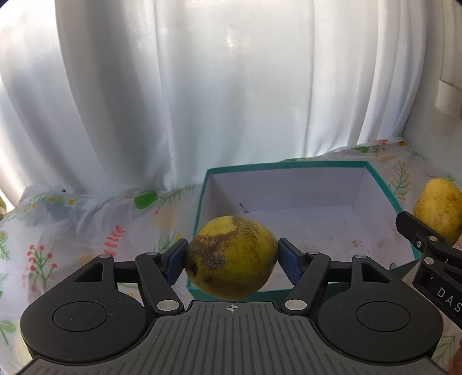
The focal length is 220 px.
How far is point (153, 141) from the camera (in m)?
0.406
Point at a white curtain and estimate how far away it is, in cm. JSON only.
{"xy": [202, 95], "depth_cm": 36.1}
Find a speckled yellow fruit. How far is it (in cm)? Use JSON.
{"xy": [231, 260], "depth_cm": 11.2}
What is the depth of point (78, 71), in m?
0.245
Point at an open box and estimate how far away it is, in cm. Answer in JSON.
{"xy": [384, 185], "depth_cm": 27.9}
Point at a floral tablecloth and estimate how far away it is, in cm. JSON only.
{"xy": [72, 231], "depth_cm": 36.5}
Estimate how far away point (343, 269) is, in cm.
8.4
